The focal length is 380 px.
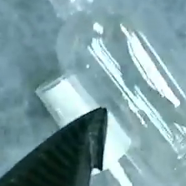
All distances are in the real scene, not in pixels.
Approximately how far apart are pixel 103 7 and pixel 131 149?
6.7 cm

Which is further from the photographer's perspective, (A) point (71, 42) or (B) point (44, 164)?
(A) point (71, 42)

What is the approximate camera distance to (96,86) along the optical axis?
16.4cm

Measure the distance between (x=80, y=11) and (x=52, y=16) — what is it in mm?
12

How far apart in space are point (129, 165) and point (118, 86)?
0.130 ft

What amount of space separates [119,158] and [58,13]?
0.069 m

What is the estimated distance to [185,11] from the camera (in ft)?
0.489

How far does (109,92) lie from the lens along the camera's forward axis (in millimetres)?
165

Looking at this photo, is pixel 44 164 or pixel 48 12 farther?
pixel 48 12

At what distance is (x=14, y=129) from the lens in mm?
174

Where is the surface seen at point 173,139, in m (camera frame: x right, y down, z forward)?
(0.037, 0.022, 0.172)

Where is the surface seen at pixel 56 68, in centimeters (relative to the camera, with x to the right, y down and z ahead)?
(-1.5, -1.0, 16.2)

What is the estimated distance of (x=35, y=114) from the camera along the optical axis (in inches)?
6.72

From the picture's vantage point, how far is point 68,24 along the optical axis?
15.4cm

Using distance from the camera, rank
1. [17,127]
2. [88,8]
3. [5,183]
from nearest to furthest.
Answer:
1. [5,183]
2. [88,8]
3. [17,127]

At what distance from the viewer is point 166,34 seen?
0.503 feet

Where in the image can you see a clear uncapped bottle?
(142, 93)

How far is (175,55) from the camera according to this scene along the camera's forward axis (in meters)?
0.157
